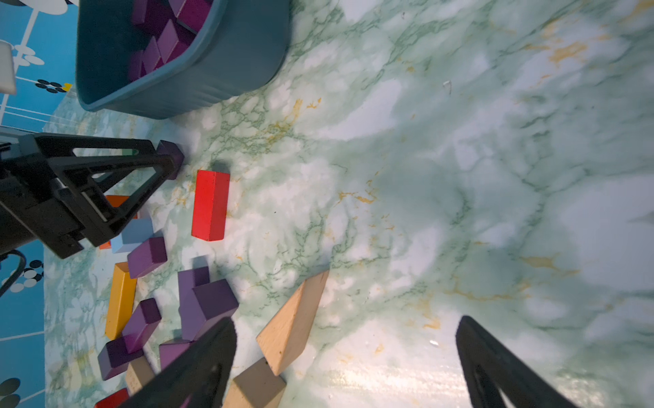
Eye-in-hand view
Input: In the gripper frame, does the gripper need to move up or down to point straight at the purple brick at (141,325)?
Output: down
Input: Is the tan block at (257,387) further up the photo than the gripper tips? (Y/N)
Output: N
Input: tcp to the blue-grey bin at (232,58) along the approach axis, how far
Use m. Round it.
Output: 0.12
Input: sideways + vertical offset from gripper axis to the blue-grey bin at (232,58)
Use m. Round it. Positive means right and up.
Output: -0.07, 0.10
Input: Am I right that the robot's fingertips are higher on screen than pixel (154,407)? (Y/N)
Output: Y
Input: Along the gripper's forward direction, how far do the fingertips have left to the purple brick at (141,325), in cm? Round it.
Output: 10
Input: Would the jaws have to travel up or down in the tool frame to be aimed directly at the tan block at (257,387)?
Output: down
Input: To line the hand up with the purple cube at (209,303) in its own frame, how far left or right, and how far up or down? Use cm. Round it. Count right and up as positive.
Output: -11, -7
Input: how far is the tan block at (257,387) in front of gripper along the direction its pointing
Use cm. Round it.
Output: 3
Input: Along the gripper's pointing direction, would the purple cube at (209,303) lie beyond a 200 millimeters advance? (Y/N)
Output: N
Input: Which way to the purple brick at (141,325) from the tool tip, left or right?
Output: left
